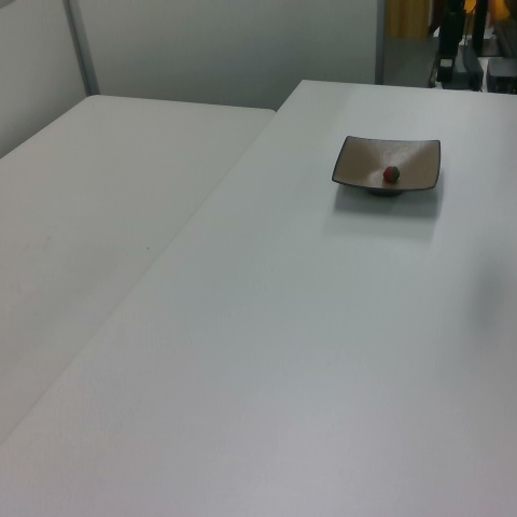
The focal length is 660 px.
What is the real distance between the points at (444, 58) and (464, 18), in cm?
6.6
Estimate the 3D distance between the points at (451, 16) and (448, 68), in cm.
7.7
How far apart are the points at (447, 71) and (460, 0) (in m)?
0.100
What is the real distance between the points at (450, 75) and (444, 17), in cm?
9.2
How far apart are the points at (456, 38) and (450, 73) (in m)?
0.062
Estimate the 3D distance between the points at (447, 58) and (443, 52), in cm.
2.0
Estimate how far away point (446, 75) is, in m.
0.989
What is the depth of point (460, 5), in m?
0.950
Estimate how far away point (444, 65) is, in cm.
98.3
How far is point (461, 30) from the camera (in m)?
0.972
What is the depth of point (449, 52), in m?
0.955
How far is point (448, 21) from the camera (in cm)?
93.8
